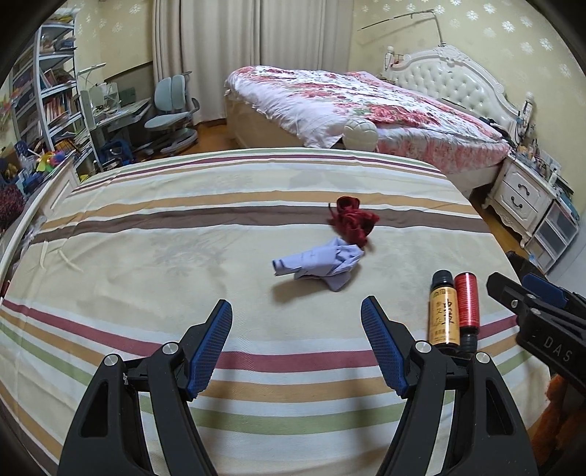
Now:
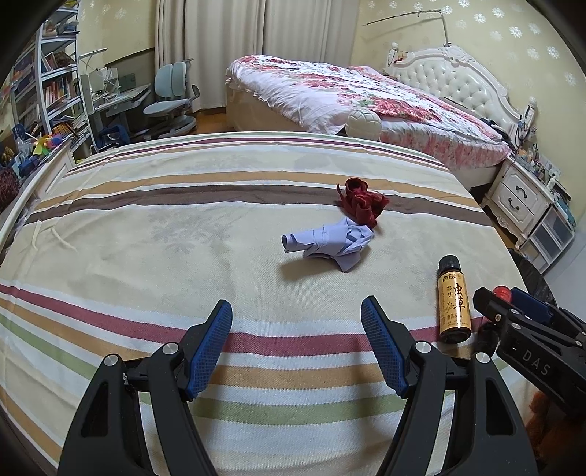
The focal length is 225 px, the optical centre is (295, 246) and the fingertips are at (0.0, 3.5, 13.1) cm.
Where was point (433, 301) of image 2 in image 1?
[423, 315]
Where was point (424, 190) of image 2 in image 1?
[419, 201]
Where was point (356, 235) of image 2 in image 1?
[345, 256]
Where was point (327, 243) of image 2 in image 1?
[315, 266]
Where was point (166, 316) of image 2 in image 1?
[169, 336]
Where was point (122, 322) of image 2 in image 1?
[128, 341]
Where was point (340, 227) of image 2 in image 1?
[329, 249]
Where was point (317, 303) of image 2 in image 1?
[308, 322]
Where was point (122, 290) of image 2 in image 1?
[128, 312]
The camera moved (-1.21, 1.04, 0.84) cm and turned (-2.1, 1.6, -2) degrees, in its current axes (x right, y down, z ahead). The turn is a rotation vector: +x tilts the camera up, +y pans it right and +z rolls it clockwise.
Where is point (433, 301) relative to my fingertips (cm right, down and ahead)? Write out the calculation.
Match in image 1: (423, 315)
Lens distortion: too large to triangulate
Estimated depth ≈ 14.8 cm
Right of the camera ≈ 10.7 cm
Down from the camera ≈ 4.3 cm
Offset = (right, down, depth) − fingertips = (10.7, 4.3, 14.8) − (0.0, 3.5, 13.1) = (10.7, 0.8, 1.7) cm
If I closed now, would that point be between the fingertips? no
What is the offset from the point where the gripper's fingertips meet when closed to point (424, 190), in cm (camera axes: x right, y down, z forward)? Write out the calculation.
Match in image 1: (419, 201)
Lens distortion: too large to triangulate
Estimated depth ≈ 25.3 cm
Right of the camera ≈ 16.8 cm
Down from the camera ≈ -7.3 cm
Offset = (right, down, depth) − fingertips = (16.8, -7.3, 25.3) − (0.0, 3.5, 13.1) = (16.8, -10.8, 12.2) cm
If I closed now, would that point be between the fingertips? no
